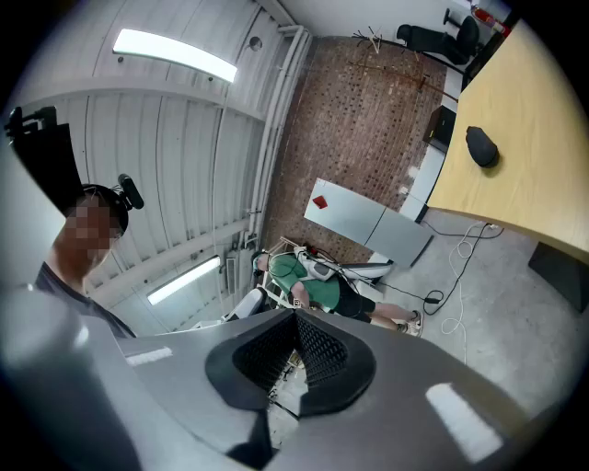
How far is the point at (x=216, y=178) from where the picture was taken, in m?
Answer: about 1.737 metres
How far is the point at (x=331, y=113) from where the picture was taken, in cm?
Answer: about 155.2 centimetres
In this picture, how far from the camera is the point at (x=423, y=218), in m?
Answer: about 1.486 metres
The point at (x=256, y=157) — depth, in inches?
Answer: about 86.9 inches
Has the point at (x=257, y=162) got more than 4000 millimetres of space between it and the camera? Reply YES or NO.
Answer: NO
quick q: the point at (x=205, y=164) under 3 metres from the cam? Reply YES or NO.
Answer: YES
